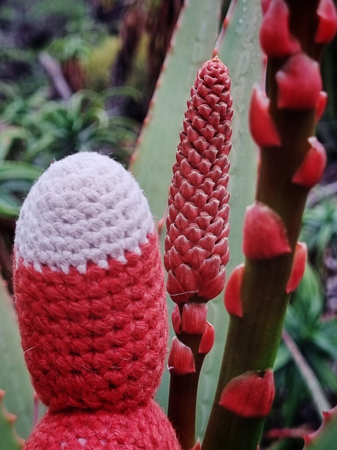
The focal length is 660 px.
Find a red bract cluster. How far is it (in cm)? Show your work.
Position in the image: (202, 191)
Edge pixels: (187, 301), (216, 56)
Span in the image = √((216 - 187)² + (301 - 56)²) = 247 px
True span ≈ 9.6 cm
Depth = focal length × true span / span in the image = 660 × 9.6 / 247 = 25.7 cm
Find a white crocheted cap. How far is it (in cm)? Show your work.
Position in the image: (81, 215)
Edge pixels: (14, 242), (141, 191)
Span in the image = √((141 - 14)² + (242 - 191)²) = 137 px
True span ≈ 4.8 cm
Depth = focal length × true span / span in the image = 660 × 4.8 / 137 = 23.1 cm
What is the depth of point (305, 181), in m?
0.225
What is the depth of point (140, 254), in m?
0.242
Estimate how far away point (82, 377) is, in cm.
24.0
